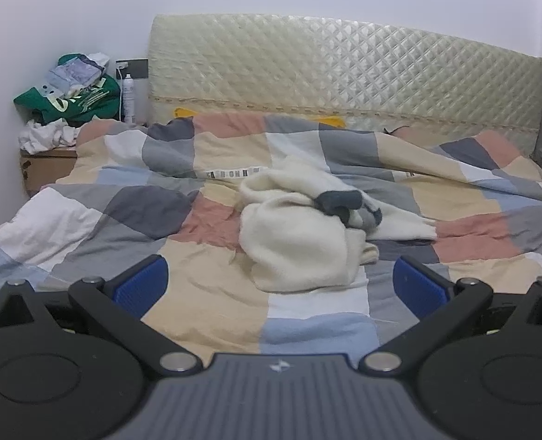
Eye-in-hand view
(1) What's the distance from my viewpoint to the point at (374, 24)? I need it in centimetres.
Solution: 115.3 centimetres.
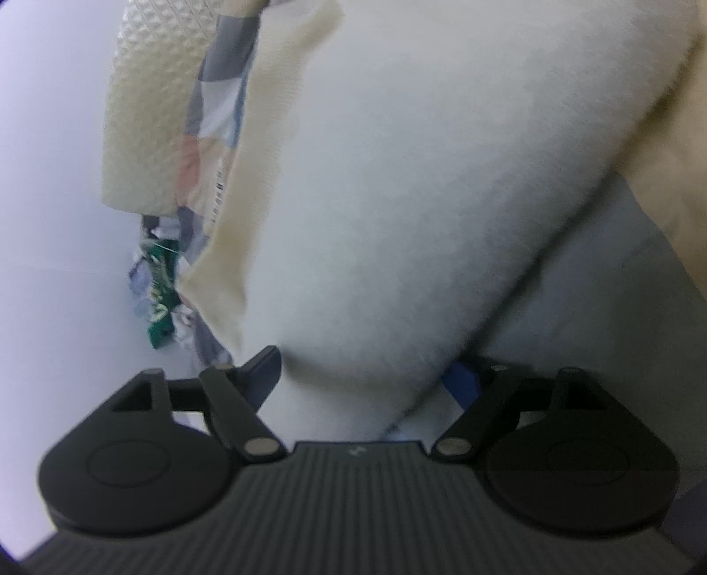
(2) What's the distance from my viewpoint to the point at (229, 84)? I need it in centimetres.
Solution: 60.9 centimetres.
